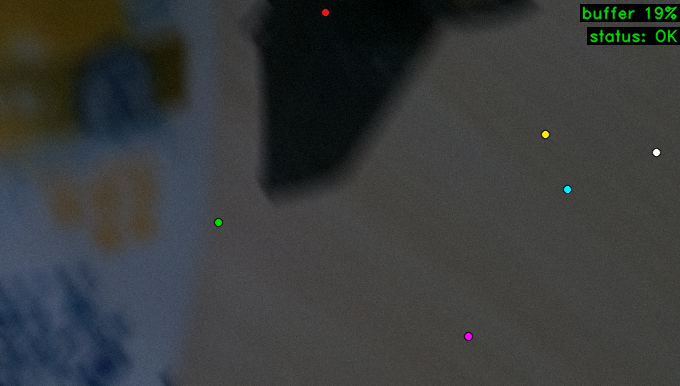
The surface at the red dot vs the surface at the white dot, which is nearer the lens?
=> surface at the red dot
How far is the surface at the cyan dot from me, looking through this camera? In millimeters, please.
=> 211
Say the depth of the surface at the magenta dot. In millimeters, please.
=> 228
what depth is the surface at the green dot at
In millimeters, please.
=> 183
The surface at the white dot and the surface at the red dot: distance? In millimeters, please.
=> 160
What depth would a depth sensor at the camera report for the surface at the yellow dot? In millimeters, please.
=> 200
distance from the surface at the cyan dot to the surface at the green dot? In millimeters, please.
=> 87
